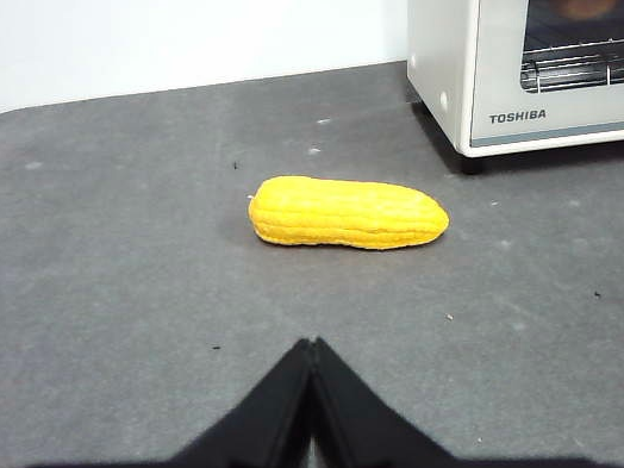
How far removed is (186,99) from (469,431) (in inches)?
22.70

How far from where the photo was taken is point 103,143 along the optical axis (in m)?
0.595

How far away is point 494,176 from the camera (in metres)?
0.439

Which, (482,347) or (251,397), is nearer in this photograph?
(251,397)

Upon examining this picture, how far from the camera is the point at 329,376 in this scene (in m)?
0.106

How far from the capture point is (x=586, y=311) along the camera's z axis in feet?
0.984

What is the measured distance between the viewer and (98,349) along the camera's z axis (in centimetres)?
31.3

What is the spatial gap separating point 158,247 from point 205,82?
16.41 inches

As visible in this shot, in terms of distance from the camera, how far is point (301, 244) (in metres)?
0.385

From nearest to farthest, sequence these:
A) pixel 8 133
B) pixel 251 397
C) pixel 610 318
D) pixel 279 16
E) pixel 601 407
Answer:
pixel 251 397, pixel 601 407, pixel 610 318, pixel 8 133, pixel 279 16

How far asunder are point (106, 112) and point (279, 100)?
22.1 centimetres

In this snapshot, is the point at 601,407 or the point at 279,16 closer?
the point at 601,407

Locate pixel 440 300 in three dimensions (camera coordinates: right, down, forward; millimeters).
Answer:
(76, 40, 319)

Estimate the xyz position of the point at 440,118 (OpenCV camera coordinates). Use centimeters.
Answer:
(10.9, -9.8, 46.4)

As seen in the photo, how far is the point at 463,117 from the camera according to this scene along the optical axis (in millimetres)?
405

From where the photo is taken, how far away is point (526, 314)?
302 mm

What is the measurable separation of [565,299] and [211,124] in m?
0.430

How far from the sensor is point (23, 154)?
590 mm

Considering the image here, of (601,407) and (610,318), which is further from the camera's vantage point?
(610,318)

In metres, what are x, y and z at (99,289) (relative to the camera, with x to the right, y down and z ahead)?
(-0.143, 0.038, 0.363)

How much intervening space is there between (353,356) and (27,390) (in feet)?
0.578

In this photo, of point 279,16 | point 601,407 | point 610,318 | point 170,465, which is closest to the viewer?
point 170,465

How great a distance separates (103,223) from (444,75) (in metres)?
0.300
